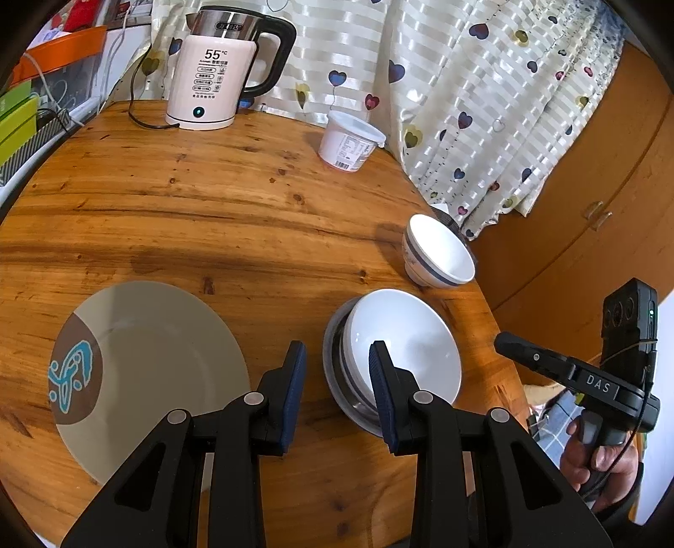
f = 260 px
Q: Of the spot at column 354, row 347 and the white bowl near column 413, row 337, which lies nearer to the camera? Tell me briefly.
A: That's the spot at column 354, row 347.
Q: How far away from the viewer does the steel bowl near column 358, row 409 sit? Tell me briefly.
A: 6.5 inches.
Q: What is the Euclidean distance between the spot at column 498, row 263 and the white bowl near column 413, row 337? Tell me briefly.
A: Around 38.6 inches.
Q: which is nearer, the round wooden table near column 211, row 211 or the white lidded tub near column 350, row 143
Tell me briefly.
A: The round wooden table is in front.
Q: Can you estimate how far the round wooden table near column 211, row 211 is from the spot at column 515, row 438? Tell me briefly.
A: Best guess: 12.4 inches.
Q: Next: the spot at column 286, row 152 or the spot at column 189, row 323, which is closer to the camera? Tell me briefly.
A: The spot at column 189, row 323, I think.
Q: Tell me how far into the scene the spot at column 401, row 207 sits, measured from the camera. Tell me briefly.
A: Its depth is about 18.4 inches.
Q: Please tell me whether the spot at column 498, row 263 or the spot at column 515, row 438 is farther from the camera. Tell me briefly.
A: The spot at column 498, row 263 is farther.
